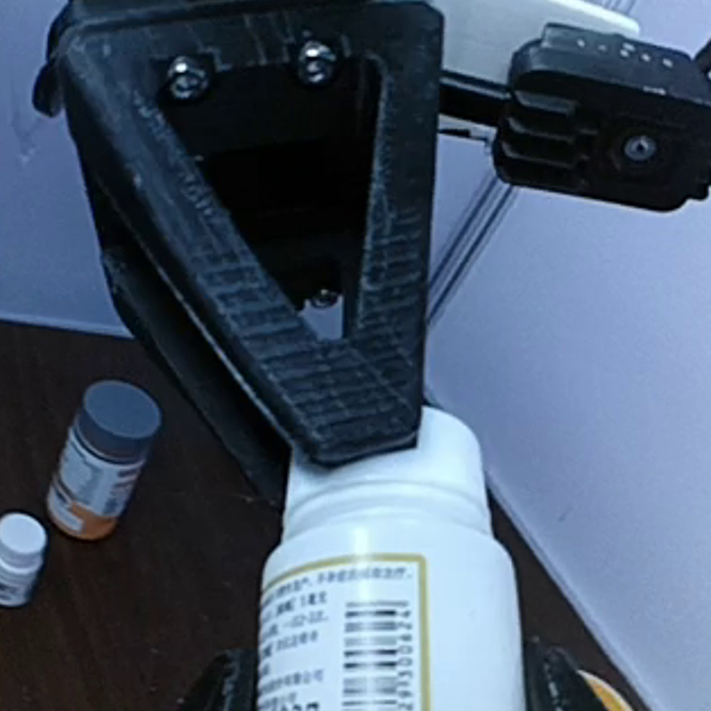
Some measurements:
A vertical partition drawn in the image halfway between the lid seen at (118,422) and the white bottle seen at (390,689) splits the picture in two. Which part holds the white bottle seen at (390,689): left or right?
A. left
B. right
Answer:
B
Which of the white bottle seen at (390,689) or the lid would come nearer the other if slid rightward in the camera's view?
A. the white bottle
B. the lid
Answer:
B
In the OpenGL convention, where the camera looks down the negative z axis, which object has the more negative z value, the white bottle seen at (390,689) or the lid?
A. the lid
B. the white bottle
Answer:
A
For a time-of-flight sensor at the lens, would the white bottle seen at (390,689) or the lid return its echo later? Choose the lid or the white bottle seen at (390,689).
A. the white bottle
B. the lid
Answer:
B
